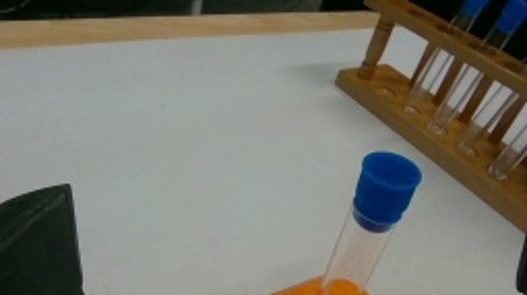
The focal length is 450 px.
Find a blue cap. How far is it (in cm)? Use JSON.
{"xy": [389, 180], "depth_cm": 12.3}
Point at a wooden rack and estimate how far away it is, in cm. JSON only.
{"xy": [373, 81], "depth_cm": 41.0}
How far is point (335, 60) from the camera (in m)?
0.47
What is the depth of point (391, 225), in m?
0.13
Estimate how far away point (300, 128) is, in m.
0.35
